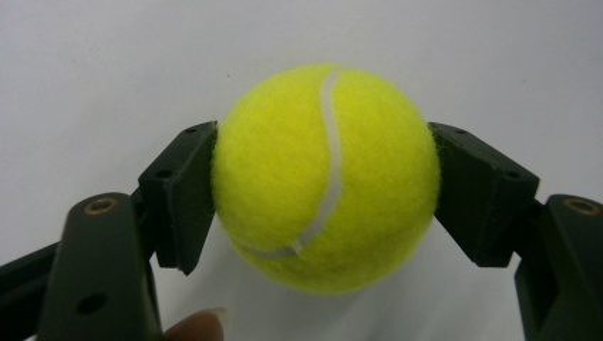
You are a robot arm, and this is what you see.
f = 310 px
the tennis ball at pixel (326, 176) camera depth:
0.079 m
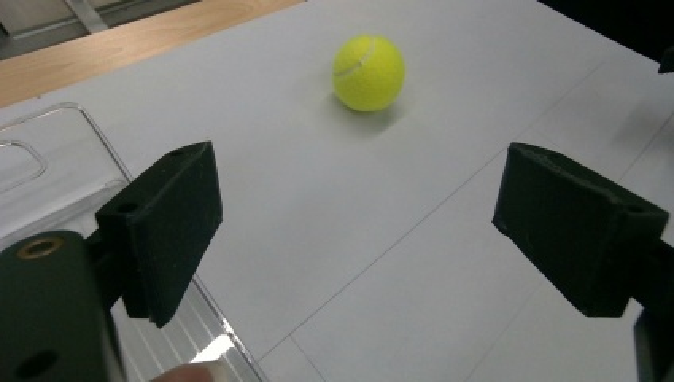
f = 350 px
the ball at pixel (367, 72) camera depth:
0.283 m
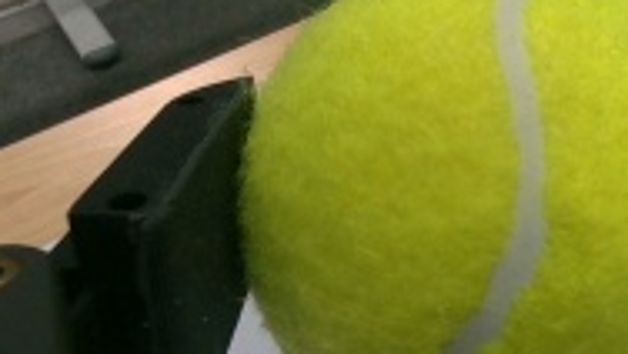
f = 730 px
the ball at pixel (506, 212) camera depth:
0.075 m
